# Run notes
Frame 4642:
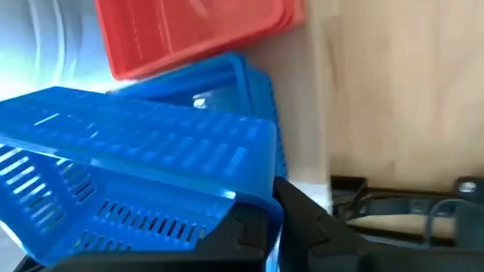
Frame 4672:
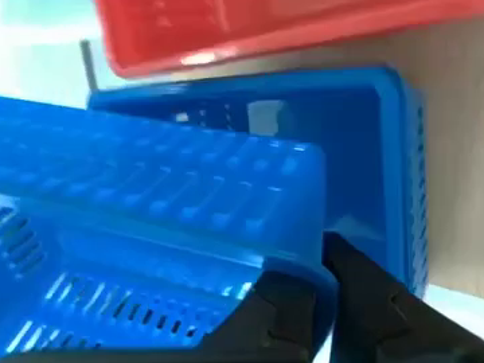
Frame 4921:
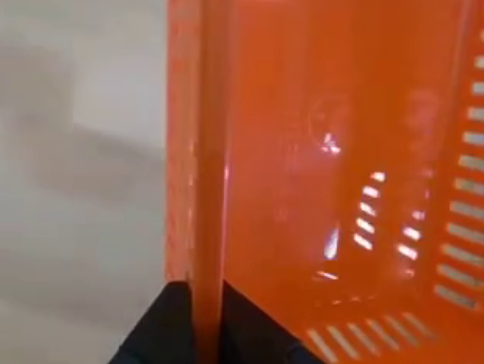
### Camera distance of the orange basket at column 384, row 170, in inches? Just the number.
8.8

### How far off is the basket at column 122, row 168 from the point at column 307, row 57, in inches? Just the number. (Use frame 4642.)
5.7

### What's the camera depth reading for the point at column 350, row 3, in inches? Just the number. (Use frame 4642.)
12.2

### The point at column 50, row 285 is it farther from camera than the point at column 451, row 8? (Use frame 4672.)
Yep

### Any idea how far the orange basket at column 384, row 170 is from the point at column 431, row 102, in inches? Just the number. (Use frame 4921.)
1.3

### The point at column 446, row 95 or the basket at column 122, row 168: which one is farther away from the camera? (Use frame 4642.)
point at column 446, row 95

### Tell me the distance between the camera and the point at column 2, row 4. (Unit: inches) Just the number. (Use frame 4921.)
13.0

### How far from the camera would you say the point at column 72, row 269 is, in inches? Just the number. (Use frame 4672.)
7.8

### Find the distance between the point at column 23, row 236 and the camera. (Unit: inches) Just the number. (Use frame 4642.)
6.0

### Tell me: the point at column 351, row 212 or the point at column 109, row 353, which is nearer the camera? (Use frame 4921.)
point at column 351, row 212

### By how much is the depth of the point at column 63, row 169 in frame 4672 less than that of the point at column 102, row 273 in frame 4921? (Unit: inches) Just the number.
9.7

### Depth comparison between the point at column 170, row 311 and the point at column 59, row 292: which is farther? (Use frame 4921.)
point at column 59, row 292

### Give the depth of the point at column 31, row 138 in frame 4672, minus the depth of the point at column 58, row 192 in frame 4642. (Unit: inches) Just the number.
-1.9

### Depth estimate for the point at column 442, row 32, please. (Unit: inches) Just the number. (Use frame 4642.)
10.6

